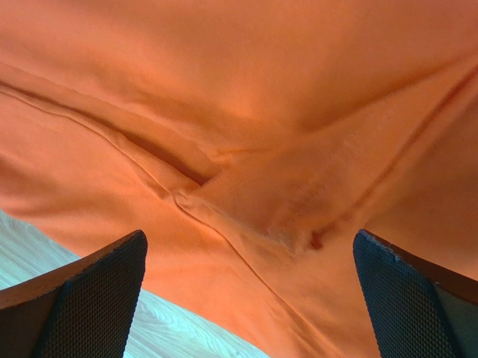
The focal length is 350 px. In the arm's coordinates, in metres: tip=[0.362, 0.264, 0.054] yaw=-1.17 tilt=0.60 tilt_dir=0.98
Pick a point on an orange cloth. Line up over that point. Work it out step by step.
Orange cloth: pixel (247, 126)
Where the gripper would land: (273, 205)
Error right in the picture ≈ -0.014 m
Error up in the picture ≈ 0.038 m
Picture right, in the arm's axes = (cos(yaw), sin(yaw)) = (cos(-1.17), sin(-1.17)) = (0.390, -0.921)
Picture up, in the arm's axes = (-sin(yaw), cos(yaw)) = (0.921, 0.390)
Move = error right × picture right + error up × picture up = -0.014 × (0.390, -0.921) + 0.038 × (0.921, 0.390) = (0.030, 0.028) m
Target = tip + move = (0.362, 0.264) + (0.030, 0.028) = (0.392, 0.292) m
Length of the move = √(0.030² + 0.028²) = 0.041 m
Lined up already (within 0.02 m)? 0.041 ≥ 0.02, so no
